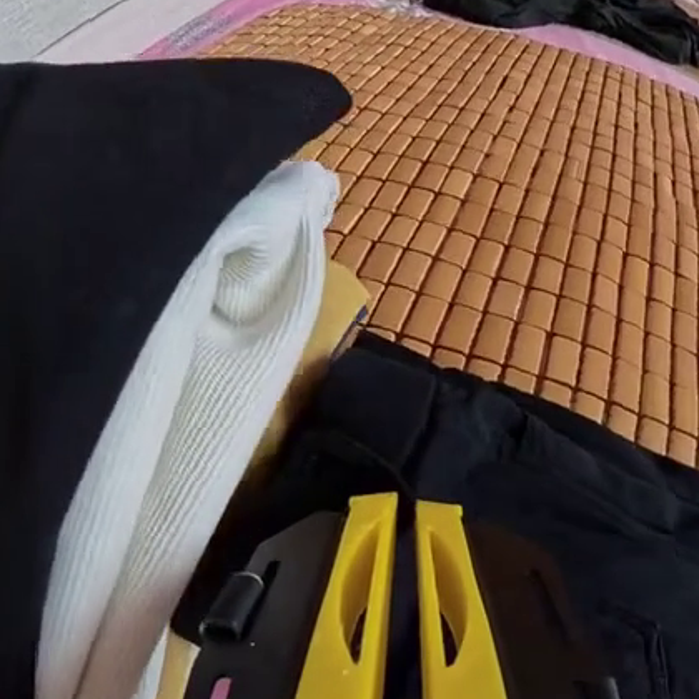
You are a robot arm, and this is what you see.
Camera-to-pixel (338,285) range? Use a full sentence. Answer: Pixel (338,285) sits 0.248m from the camera.
Figure out whether pixel (218,130) or pixel (305,210) is nearer the camera. Use a full sentence. Answer: In the comparison between pixel (305,210) and pixel (218,130), the closer to the camera is pixel (218,130).
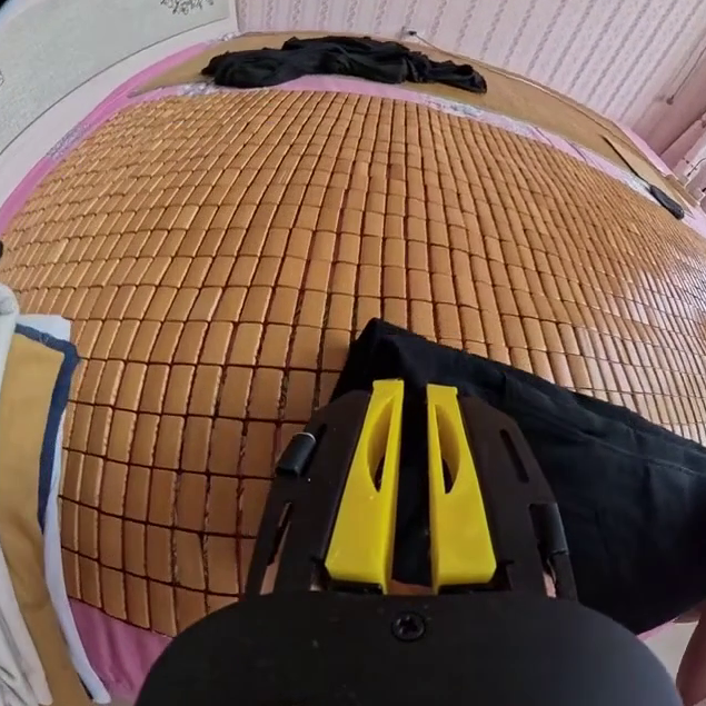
Camera-to-pixel (550,190) range? Use a full sentence. Answer: Pixel (550,190) sits 0.463m from the camera.
Figure out whether pixel (345,329) or pixel (473,547) is nearer the camera. Use a full sentence. Answer: In the comparison between pixel (473,547) and pixel (345,329), the closer to the camera is pixel (473,547).
